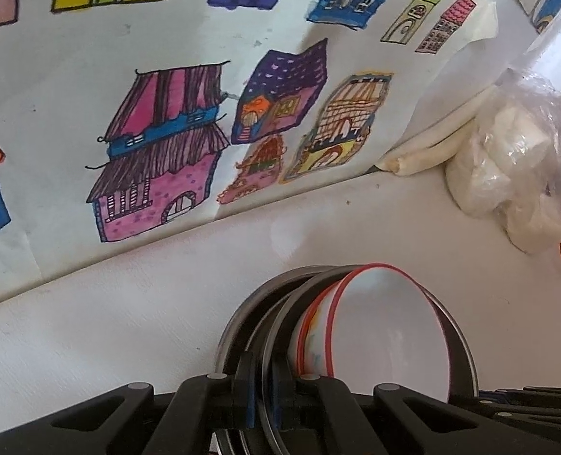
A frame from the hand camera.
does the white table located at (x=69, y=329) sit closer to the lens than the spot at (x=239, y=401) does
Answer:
nope
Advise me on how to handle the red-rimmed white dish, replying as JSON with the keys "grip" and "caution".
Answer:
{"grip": "Pinch the exposed rim gently and lift it out slowly", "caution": "It rests inside metal dishes, so avoid knocking it against their edges"}
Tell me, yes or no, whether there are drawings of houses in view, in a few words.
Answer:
Yes, several colourful ones.
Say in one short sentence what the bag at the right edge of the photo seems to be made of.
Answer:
It seems to be made of thin, clear plastic.
